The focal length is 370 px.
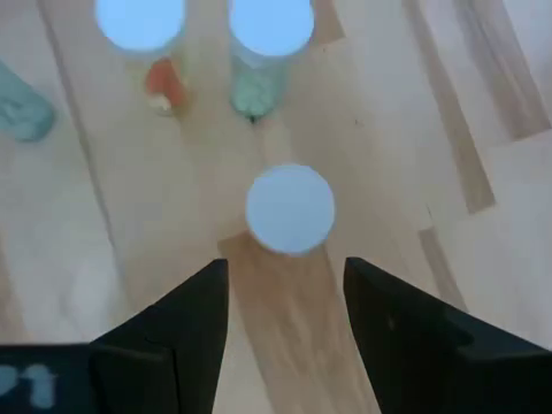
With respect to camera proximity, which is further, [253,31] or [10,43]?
[10,43]

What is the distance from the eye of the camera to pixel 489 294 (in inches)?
7.23

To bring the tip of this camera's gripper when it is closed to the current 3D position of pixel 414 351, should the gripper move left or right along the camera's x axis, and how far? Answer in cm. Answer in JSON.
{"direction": "right", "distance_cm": 2.1}

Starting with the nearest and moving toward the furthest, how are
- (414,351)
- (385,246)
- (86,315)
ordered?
1. (414,351)
2. (86,315)
3. (385,246)

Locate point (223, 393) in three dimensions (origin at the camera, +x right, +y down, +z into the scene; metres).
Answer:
(-0.023, 0.081, 0.159)

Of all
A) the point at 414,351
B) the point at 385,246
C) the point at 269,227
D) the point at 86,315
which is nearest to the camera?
the point at 414,351

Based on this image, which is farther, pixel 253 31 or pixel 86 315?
pixel 86 315

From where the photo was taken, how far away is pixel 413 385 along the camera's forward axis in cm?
7.0

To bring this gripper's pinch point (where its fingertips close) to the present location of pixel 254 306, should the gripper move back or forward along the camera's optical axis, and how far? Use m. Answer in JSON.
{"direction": "forward", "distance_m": 0.055}

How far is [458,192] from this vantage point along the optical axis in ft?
0.609

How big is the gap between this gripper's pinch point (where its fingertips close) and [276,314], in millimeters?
63

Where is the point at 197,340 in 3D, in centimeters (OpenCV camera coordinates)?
(-1.5, 2.5, 6.9)

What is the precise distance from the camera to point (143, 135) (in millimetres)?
166

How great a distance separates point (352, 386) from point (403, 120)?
0.418 feet

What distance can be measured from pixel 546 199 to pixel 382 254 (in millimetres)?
94

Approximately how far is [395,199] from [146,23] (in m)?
0.128

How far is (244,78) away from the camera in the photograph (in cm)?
14.6

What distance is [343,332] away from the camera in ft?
0.555

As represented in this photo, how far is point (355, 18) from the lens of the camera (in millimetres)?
186

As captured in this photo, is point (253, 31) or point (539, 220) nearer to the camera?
point (253, 31)

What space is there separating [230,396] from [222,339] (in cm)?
8.3

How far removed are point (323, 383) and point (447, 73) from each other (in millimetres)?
162

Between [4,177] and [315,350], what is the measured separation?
0.158 meters

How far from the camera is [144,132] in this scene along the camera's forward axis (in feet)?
0.544

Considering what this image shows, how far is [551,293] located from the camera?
190mm

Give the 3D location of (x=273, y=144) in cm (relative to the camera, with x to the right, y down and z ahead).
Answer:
(-0.2, -2.9, 17.4)

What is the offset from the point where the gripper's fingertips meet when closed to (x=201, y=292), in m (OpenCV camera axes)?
(-0.021, -0.001, -0.029)
